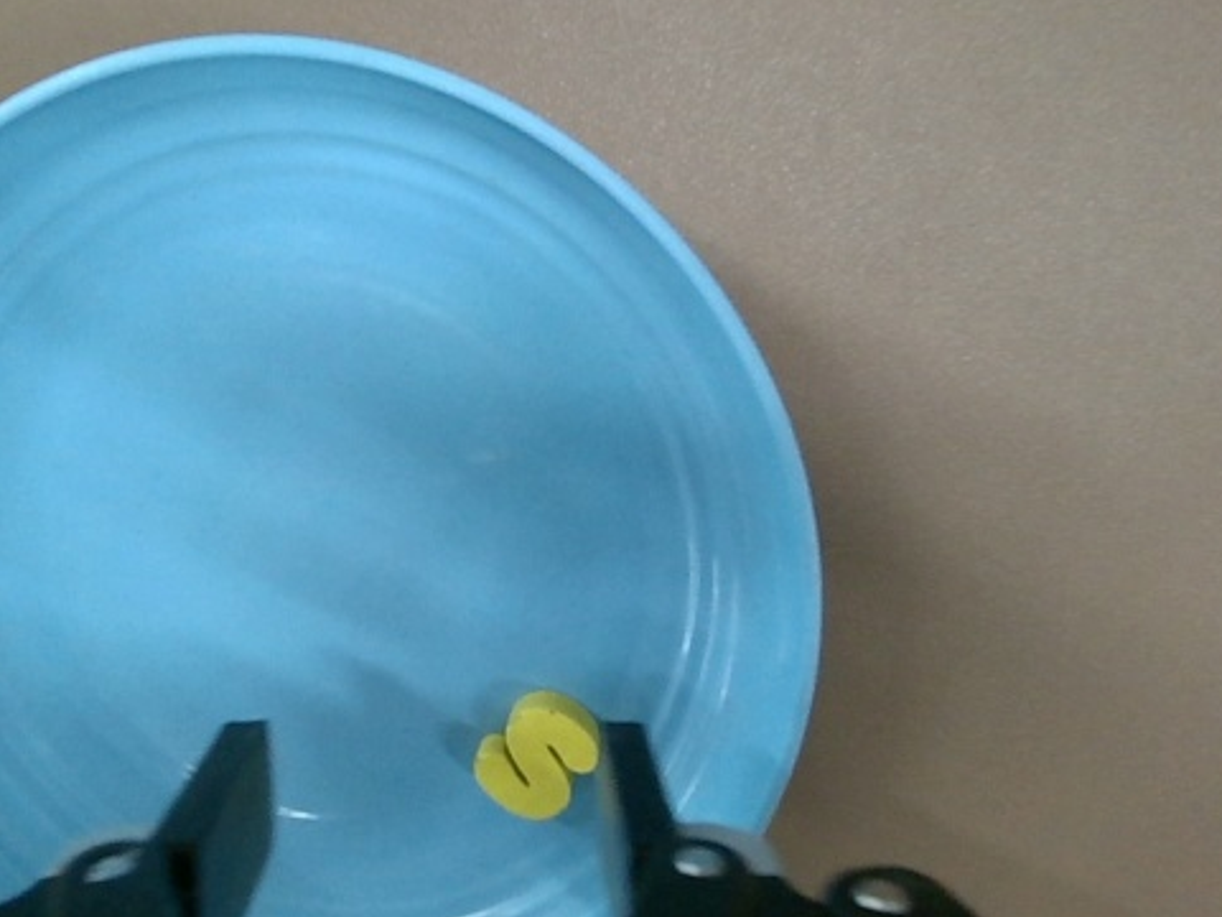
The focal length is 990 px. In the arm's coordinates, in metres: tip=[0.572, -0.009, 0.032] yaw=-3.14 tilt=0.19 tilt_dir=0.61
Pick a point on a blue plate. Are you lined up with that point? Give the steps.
Blue plate: at (263, 380)
Spot straight below the gripper: (469, 676)
Gap right in the image ~ -0.040 m
Gap up in the image ~ 0.059 m
Image right, in the arm's axes = (cos(yaw), sin(yaw)) = (cos(-3.14), sin(-3.14)) = (-1.000, -0.002)
Image up, in the arm's axes = (-sin(yaw), cos(yaw)) = (0.002, -1.000)
Move = gap right * image right + gap up * image up = -0.040 * (-1.000, -0.002) + 0.059 * (0.002, -1.000) = (0.040, -0.059) m
Target = tip + move = (0.572, -0.009) + (0.040, -0.059) = (0.612, -0.068) m
Distance to move = sqrt(0.040**2 + (-0.059)**2) = 0.071 m
Lined up (within 0.02 m)? 0.071 >= 0.02, so no
